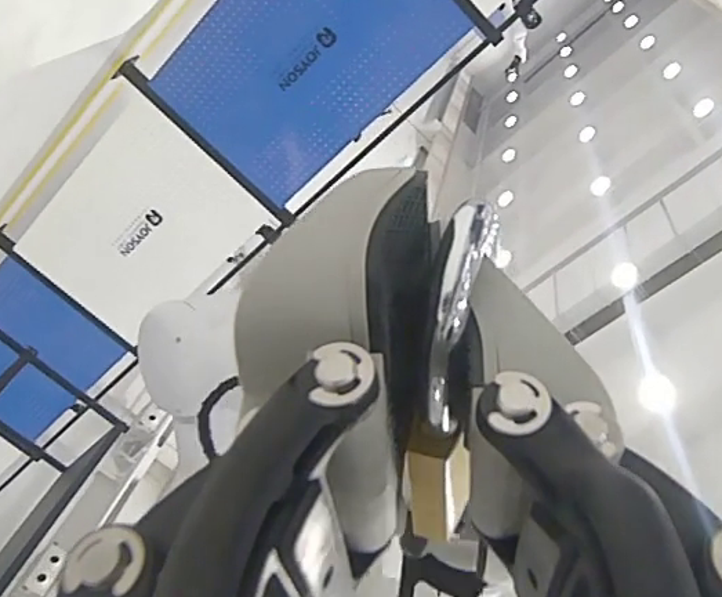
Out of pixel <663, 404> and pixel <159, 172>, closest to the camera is pixel <159, 172>.
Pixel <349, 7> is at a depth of 3.27 m.
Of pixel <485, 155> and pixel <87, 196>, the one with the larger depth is pixel <485, 155>.
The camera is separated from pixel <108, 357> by 4.79 m.
